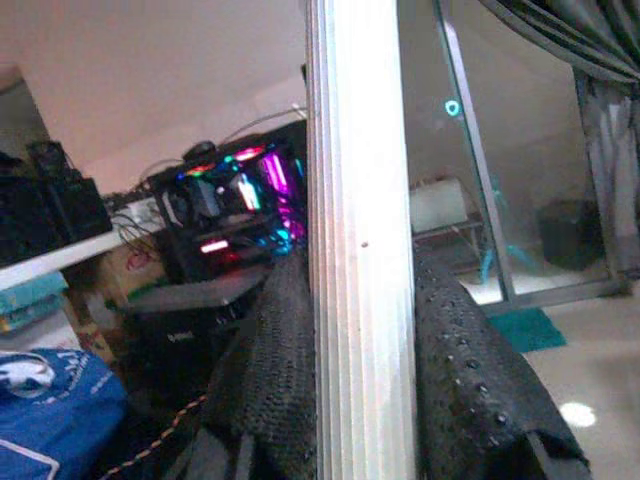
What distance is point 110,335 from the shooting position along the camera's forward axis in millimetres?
1064

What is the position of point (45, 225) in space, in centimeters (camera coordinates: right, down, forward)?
(-61.6, -3.6, 90.0)

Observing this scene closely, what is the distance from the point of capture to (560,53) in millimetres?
1533

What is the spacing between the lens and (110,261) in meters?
1.01

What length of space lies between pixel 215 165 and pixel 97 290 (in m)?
0.45

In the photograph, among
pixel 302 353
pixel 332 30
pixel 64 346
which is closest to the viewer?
pixel 302 353

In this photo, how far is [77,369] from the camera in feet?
2.25

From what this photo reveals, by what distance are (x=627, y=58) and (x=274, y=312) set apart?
1.98m

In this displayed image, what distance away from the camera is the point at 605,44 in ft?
4.92

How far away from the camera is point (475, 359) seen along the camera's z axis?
6.1 cm

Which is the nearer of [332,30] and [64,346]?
[332,30]

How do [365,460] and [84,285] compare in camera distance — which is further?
[84,285]

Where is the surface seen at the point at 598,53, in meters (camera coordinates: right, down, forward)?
(1.062, -0.716, 1.508)

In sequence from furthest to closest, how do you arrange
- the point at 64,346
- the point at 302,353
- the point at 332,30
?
the point at 64,346
the point at 332,30
the point at 302,353

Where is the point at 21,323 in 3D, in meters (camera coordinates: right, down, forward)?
(-0.581, 0.160, 0.781)

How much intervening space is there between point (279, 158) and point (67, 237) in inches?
20.93

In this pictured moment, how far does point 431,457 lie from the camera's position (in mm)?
63

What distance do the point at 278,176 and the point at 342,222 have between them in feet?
3.21

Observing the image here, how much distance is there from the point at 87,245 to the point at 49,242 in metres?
0.08

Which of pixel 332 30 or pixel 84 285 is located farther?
pixel 84 285

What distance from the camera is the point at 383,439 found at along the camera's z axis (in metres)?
0.07

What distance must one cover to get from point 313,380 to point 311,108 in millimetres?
58

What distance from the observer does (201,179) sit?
105.2 cm
